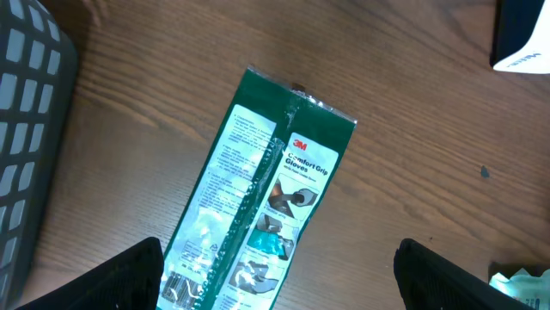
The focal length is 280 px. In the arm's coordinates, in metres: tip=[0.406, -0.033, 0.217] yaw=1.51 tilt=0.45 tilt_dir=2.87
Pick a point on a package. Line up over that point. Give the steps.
Package: pixel (279, 145)
Spot straight below the gripper: (256, 182)
Offset right in the image ≈ 0.025 m
Offset up in the image ≈ 0.040 m
Image right, in the arm's axes = (cos(yaw), sin(yaw)) = (cos(1.51), sin(1.51)) = (0.061, 0.998)
Image up, in the arm's axes = (-sin(yaw), cos(yaw)) = (-0.998, 0.061)
Move = offset right * image right + offset up * image up = 0.025 * (0.061, 0.998) + 0.040 * (-0.998, 0.061) = (-0.038, 0.027) m
Target = tip + move = (0.406, -0.033) + (-0.038, 0.027) = (0.368, -0.006) m
Distance to move = sqrt((-0.038)^2 + 0.027^2) = 0.047 m
Already lined up (within 0.02 m)? 0.047 >= 0.02, so no
